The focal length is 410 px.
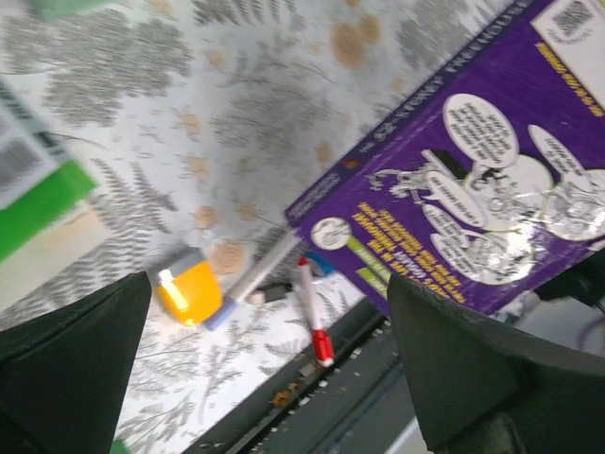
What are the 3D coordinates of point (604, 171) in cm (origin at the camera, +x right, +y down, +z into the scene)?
(15.8, -2.9, 22.4)

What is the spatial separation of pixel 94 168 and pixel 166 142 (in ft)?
0.195

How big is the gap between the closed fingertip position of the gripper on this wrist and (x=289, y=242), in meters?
0.220

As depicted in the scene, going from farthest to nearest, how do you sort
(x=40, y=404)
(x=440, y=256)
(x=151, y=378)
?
(x=151, y=378) → (x=440, y=256) → (x=40, y=404)

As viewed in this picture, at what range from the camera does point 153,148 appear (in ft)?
1.019

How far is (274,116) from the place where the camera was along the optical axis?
0.374 meters

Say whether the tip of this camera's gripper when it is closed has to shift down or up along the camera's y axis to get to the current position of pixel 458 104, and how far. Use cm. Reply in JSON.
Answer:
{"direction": "up", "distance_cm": 8.4}

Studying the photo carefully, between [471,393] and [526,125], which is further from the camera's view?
[526,125]

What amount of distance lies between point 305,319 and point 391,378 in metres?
0.136

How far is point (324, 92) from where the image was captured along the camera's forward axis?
40.8cm

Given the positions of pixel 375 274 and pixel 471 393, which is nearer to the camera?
pixel 471 393

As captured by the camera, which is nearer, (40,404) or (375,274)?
(40,404)

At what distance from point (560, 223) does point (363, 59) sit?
0.280 meters

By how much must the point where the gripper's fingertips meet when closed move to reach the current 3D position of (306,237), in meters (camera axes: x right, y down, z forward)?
(0.016, -0.014, 0.106)

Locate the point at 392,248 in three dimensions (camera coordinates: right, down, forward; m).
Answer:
(0.054, 0.013, 0.253)

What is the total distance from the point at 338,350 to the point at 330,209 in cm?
22.2

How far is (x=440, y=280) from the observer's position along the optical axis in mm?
258

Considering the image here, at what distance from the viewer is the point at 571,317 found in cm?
67.3

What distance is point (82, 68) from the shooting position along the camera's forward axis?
11.13 inches

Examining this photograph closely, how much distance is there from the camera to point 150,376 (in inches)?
12.00

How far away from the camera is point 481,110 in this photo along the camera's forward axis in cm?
21.8

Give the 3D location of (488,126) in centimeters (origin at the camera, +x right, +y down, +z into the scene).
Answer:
(9.7, -5.3, 22.1)

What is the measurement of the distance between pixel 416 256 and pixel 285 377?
0.203 meters

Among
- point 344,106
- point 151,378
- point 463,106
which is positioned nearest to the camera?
point 463,106

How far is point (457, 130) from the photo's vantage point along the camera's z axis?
222mm

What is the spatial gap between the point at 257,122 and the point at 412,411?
359 mm

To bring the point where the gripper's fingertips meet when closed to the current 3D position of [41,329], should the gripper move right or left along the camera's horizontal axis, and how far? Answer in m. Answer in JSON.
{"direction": "left", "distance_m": 0.044}
